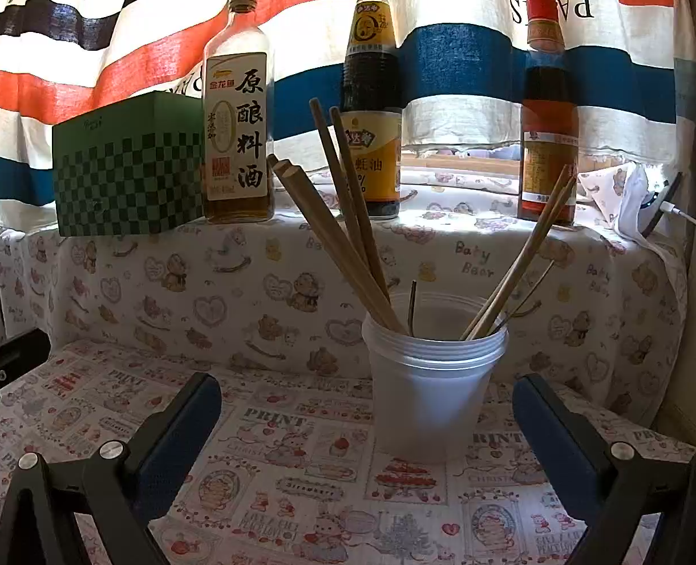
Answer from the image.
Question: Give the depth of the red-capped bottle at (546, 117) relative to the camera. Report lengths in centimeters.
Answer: Somewhere near 26.9 cm.

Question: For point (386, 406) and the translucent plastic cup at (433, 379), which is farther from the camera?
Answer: Point (386, 406) lies farther out.

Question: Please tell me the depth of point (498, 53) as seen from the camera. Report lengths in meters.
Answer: Its depth is about 0.231 m.

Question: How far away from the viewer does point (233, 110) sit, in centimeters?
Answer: Depth: 27.7 cm.

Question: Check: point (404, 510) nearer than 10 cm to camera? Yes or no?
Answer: no

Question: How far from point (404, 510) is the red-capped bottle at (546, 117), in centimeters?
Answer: Straight line: 34.8 cm.

